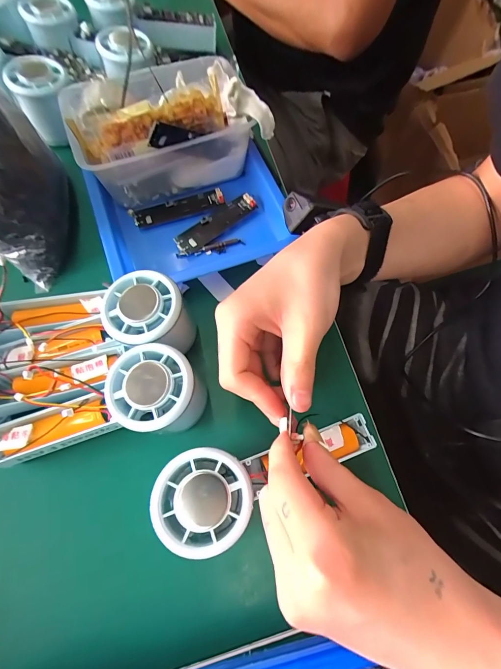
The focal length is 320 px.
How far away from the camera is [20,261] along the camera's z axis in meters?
0.293

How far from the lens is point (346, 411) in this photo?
252 mm

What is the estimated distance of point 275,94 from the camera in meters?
0.605

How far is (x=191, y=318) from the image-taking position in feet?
0.980

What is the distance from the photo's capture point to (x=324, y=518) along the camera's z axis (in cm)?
14.2

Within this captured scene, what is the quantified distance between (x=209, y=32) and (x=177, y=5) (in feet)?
1.276

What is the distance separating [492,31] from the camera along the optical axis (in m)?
1.189

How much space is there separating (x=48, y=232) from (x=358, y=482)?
0.310 meters

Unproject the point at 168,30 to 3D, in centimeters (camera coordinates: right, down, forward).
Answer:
(-10.1, -37.6, 41.4)

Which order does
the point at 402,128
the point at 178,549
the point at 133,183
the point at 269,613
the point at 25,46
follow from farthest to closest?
the point at 402,128 → the point at 25,46 → the point at 133,183 → the point at 269,613 → the point at 178,549

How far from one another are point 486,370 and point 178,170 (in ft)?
1.141

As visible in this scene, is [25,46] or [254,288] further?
[25,46]

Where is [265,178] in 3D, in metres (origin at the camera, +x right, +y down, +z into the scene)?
(0.016, -0.164, 0.347)

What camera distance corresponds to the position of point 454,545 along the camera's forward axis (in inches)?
12.08

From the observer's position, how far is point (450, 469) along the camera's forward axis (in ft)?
1.008

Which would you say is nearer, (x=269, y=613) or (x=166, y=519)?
(x=166, y=519)

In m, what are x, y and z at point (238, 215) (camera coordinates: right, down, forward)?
(-0.011, -0.120, 0.332)

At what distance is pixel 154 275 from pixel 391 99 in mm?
660

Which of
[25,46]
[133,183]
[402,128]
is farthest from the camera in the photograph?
[402,128]

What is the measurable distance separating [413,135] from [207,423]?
99.4 cm

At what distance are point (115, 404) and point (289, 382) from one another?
114 mm

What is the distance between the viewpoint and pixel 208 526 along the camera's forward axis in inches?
6.97

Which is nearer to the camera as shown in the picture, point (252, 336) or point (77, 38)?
point (252, 336)
